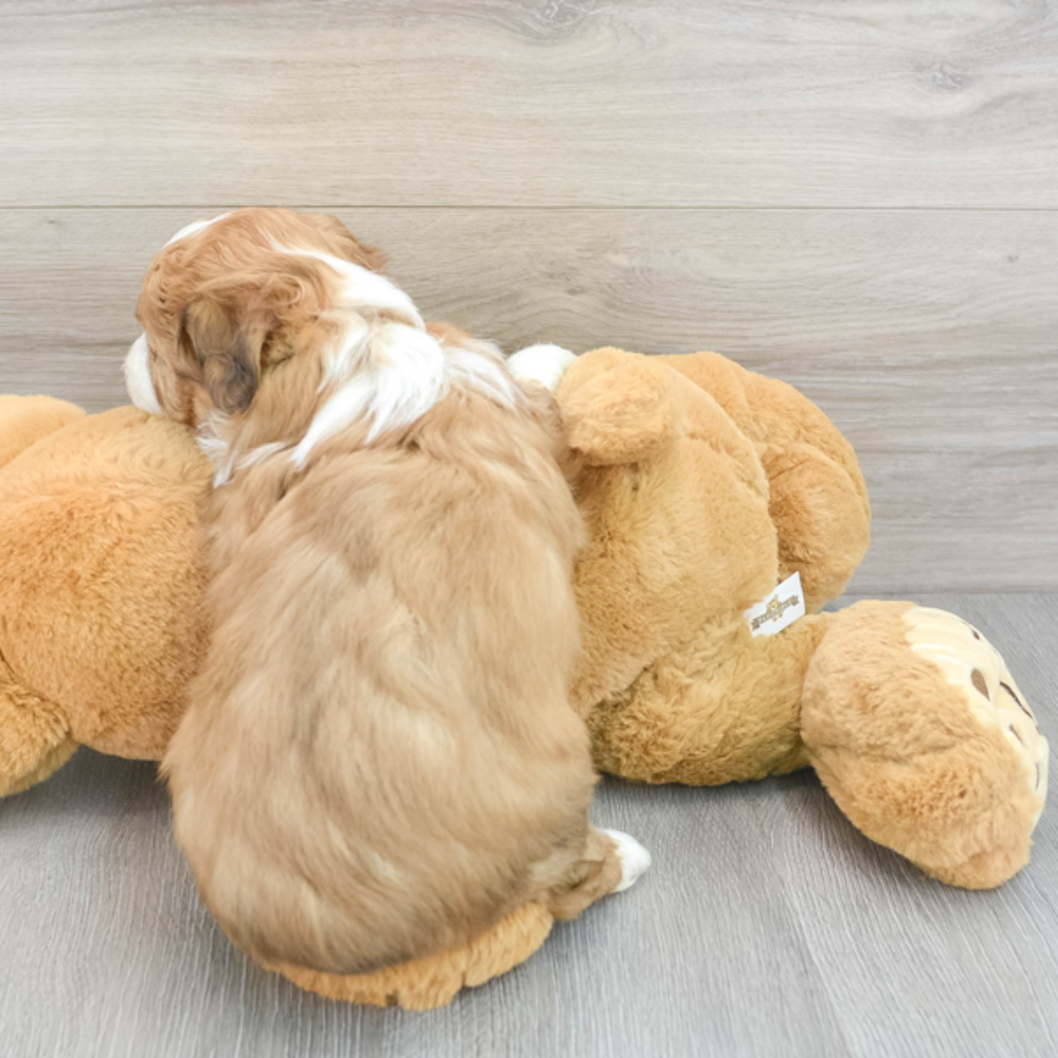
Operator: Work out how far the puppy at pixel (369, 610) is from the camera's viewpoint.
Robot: around 50.9 centimeters
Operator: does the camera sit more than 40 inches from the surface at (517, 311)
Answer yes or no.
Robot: no
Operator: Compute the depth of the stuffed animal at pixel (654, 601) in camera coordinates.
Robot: around 60.6 centimeters
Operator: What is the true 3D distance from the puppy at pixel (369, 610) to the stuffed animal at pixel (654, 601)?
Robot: around 14.8 centimeters
